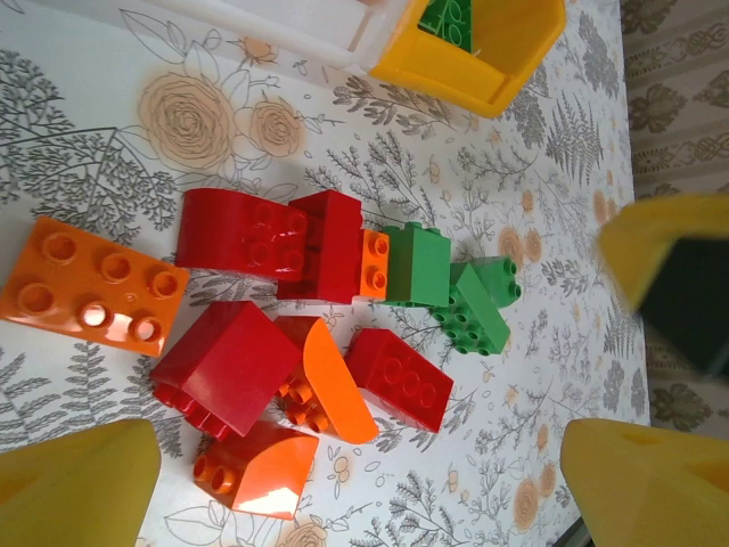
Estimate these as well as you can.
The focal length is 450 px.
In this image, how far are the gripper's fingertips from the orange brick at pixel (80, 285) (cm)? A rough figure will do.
About 10 centimetres.
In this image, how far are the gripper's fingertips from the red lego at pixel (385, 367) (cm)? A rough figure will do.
About 13 centimetres.
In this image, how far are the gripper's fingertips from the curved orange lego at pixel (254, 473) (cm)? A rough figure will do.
About 9 centimetres.
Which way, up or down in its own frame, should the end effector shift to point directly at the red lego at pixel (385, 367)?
Down.
